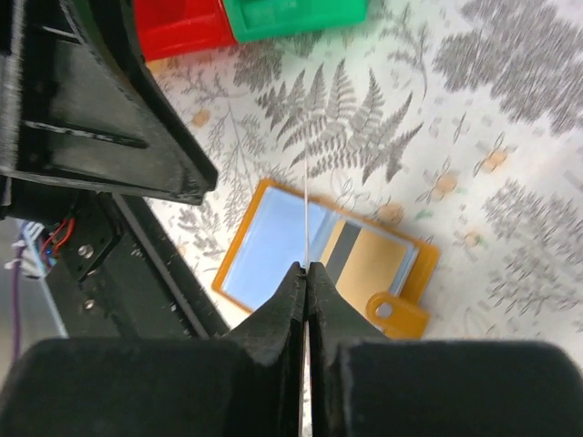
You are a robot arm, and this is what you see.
Has the point at 485,274 got more than 0.48 m of space between it and the camera?
No.
please estimate depth for the point at 514,160
It's roughly 0.25 m from the lens.
Quick one: the point at 7,147 or the point at 444,72, which is farther out from the camera?
It's the point at 444,72.
